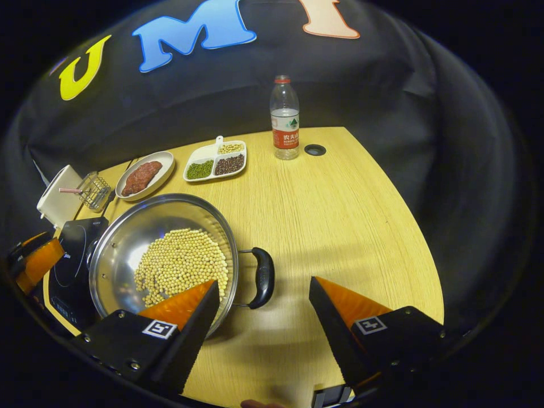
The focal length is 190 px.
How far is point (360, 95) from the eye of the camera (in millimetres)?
416

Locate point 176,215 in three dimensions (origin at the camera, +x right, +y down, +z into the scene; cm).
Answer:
(-16.8, 2.2, 28.9)

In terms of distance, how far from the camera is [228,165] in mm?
409

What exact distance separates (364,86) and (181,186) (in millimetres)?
613

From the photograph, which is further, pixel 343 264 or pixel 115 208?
pixel 115 208

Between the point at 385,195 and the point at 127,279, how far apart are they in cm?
51.9

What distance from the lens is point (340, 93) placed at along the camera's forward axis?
0.419 metres

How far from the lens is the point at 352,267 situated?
22.8cm

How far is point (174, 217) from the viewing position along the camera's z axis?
0.956ft

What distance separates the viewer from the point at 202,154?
457 millimetres

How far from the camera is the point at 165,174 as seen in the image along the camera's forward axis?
394 millimetres

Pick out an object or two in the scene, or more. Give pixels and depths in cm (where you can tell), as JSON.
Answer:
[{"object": "cooktop", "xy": [72, 255]}, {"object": "pot", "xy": [135, 233], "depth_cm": 26.5}]

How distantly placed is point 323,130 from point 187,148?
44.9cm

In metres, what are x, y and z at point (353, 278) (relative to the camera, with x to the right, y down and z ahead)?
(0.115, 0.116, 0.216)

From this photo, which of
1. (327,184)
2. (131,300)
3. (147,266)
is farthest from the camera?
(327,184)

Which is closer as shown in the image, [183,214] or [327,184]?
[183,214]

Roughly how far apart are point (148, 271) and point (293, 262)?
0.246 m

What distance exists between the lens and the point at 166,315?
7.4cm
